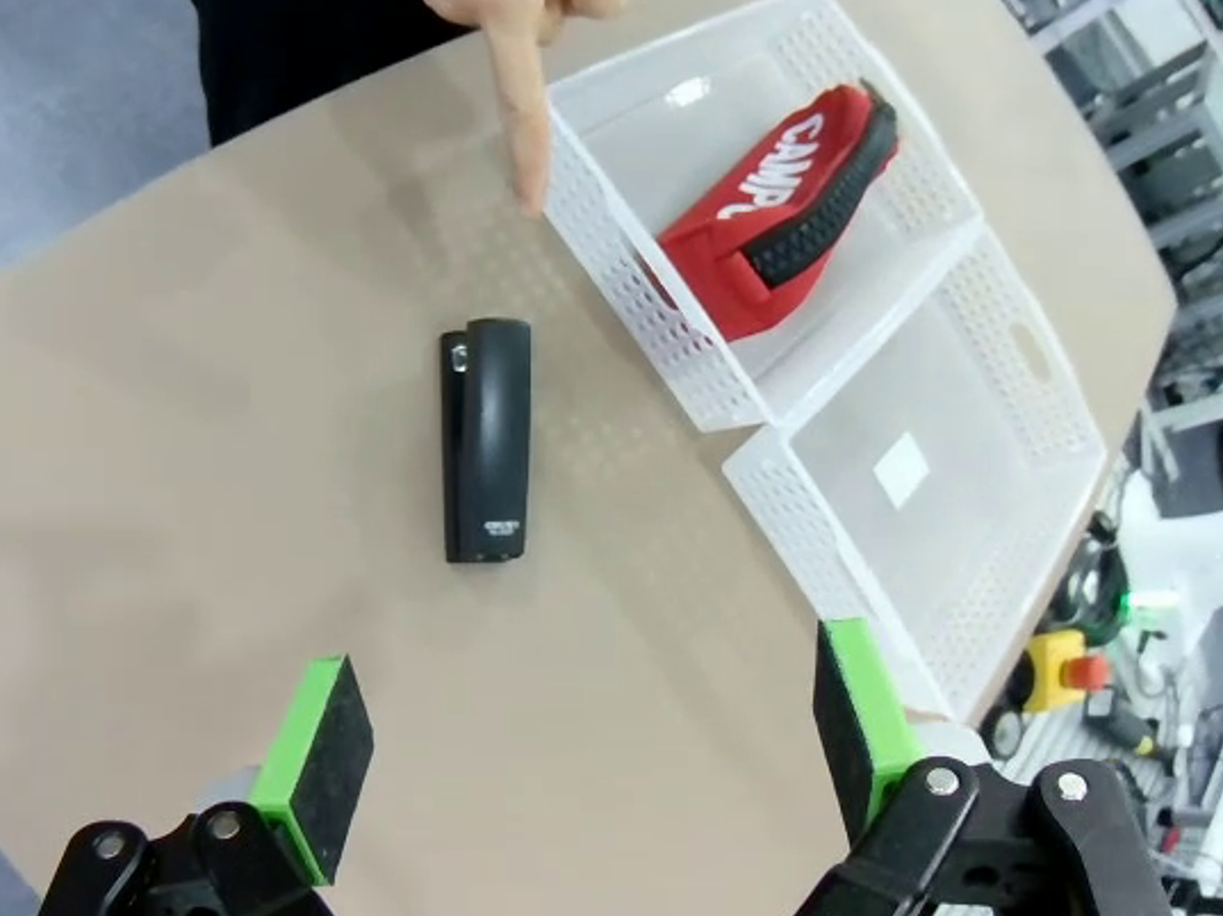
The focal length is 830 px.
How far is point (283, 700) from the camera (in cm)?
36.2
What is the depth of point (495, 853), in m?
0.38
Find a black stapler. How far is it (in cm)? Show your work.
Location: (488, 356)
Edges: (485, 320), (485, 561)
Span in pixels = 561 - 320 = 241 px
Physical span ~ 11.2 cm
Depth = focal length * physical span / span in pixels = 830 * 11.2 / 241 = 38.6 cm
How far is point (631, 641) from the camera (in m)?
0.43
